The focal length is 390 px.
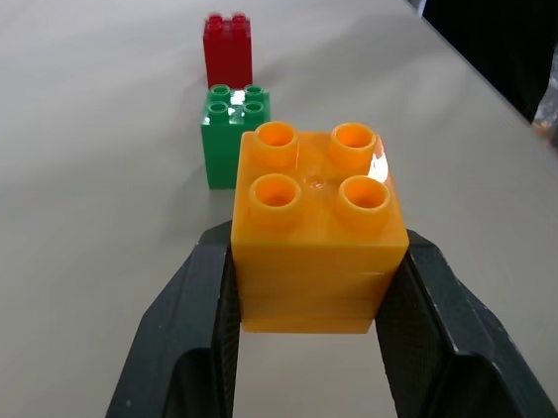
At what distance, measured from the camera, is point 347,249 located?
2.84 inches

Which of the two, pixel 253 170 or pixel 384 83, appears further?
pixel 384 83

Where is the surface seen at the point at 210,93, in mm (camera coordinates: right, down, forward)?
(-33, -56, 187)

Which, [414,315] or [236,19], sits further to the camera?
[236,19]

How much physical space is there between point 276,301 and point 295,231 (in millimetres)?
19

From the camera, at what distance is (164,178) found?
0.201 m

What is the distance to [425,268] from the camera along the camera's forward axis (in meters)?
0.072

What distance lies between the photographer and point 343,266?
0.076m

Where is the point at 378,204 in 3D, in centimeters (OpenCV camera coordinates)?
(2.0, -0.1, 7.8)

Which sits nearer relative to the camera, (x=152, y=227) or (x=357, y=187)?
(x=357, y=187)

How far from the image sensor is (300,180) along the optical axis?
0.083 m

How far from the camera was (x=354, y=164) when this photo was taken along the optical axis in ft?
0.278

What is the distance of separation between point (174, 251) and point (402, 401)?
4.57 inches

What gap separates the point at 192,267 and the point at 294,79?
232 mm

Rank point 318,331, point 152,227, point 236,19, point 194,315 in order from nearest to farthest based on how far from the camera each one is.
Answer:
point 194,315, point 318,331, point 152,227, point 236,19

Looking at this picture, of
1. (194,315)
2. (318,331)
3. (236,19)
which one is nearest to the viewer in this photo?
(194,315)

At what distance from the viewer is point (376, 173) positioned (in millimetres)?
85

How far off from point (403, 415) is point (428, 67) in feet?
0.920

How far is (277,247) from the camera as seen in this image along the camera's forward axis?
0.238ft

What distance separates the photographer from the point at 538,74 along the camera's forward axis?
0.861m

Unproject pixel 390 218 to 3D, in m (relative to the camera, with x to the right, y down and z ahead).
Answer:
(0.022, 0.002, 0.076)

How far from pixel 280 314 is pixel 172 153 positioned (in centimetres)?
15.3

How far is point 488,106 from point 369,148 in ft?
0.708
